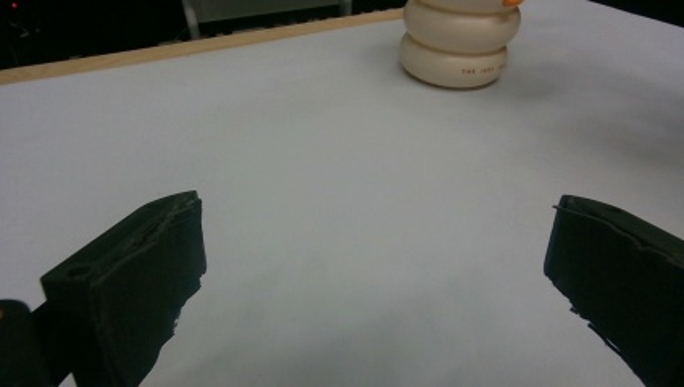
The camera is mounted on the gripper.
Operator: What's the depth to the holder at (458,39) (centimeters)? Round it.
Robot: 29cm.
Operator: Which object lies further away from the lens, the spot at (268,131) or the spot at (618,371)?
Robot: The spot at (268,131).
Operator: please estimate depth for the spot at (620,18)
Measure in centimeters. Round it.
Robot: 49cm.
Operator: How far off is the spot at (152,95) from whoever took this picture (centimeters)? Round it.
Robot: 30cm.
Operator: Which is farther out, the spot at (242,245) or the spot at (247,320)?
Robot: The spot at (242,245).
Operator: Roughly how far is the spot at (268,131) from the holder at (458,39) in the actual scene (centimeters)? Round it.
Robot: 18cm.
